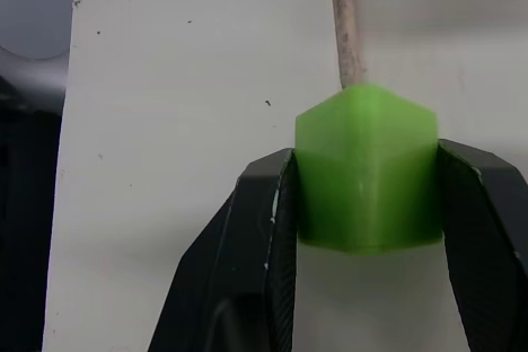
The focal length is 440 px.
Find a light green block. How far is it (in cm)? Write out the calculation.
Pixel: (366, 143)
Edge pixels: (363, 85), (370, 252)
Apparent size = √((370 − 363)² + (252 − 85)²) = 167 px
Physical size ≈ 3.1 cm
Distance from the camera = focal length × physical size ÷ apparent size = 440 × 3.1 ÷ 167 = 8.2 cm
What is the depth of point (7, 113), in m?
0.273
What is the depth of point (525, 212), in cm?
6.5
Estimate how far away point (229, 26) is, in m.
0.117
